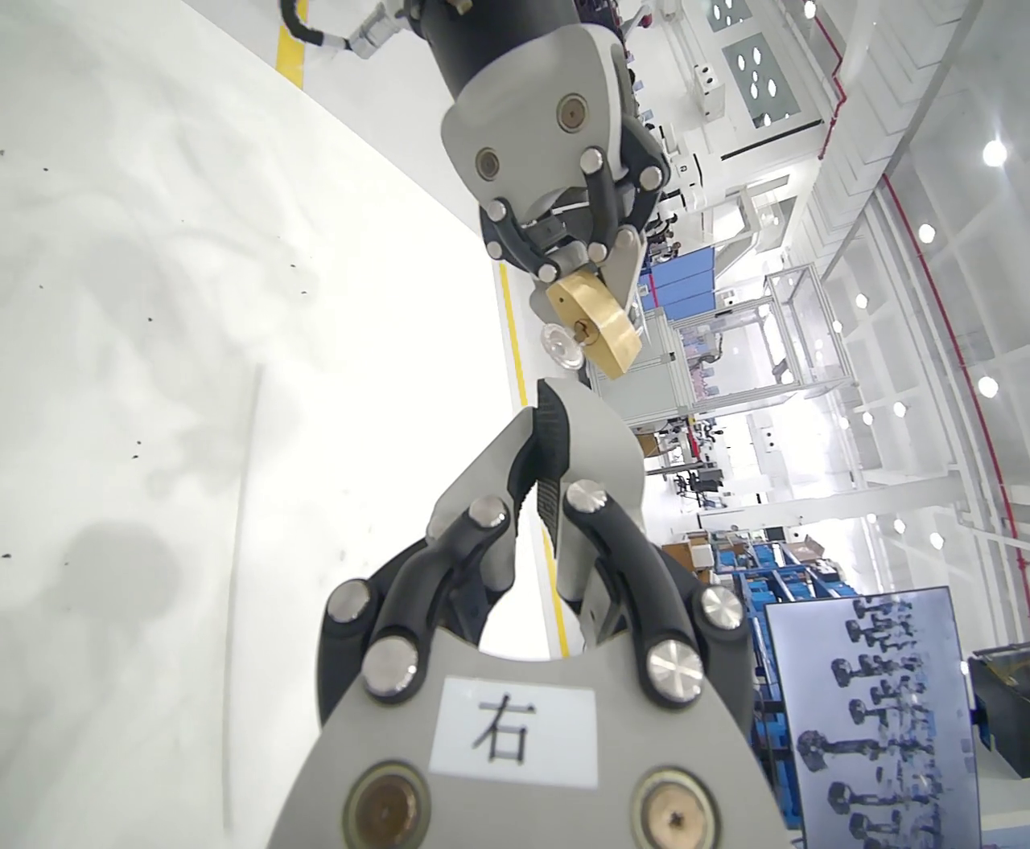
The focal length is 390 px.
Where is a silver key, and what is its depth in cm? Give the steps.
Position in the image: (559, 346)
Edge pixels: (543, 327), (580, 368)
Size in the image = √((580 − 543)² + (368 − 327)²) = 55 px
Physical size ≈ 2.4 cm
Depth = focal length × physical size ÷ size in the image = 390 × 2.4 ÷ 55 = 17.0 cm
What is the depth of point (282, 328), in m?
0.299
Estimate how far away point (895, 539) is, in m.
5.022
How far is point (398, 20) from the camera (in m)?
0.139
